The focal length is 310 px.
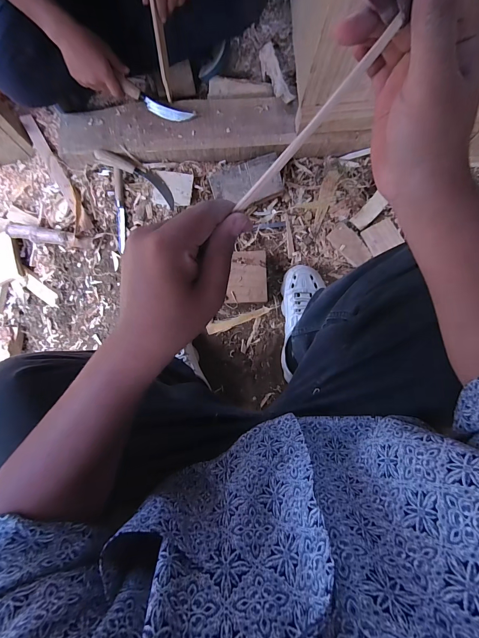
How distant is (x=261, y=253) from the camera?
716 millimetres

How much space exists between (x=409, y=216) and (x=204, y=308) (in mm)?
174

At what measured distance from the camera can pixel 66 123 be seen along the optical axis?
0.741 m

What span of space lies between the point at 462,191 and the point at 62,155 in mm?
834

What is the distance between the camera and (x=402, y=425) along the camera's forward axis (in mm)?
304

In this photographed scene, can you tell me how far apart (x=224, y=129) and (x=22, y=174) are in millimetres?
593

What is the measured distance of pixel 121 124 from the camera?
2.404 ft

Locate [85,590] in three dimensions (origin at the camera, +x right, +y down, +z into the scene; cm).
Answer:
(-10.7, 18.9, 21.7)

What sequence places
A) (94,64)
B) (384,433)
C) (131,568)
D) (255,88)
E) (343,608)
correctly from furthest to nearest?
1. (255,88)
2. (94,64)
3. (384,433)
4. (131,568)
5. (343,608)

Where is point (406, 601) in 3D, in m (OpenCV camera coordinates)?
(0.095, 0.162, 0.178)

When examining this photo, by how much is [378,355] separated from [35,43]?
2.894 ft

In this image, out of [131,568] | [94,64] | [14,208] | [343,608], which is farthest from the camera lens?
[14,208]

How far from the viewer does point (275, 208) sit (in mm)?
775

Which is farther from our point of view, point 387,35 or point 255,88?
point 255,88

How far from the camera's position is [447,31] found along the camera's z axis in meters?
0.174

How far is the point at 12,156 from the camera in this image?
2.794 ft

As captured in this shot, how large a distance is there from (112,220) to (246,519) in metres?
0.751

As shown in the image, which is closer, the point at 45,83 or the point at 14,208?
the point at 45,83

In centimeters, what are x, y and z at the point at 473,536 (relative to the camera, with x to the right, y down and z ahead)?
(14.7, 13.7, 19.5)

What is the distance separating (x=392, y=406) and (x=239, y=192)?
59.2 centimetres

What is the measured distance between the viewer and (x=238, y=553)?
0.773 ft

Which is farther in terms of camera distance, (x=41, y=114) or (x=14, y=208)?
(x=14, y=208)

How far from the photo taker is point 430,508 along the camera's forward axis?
226mm
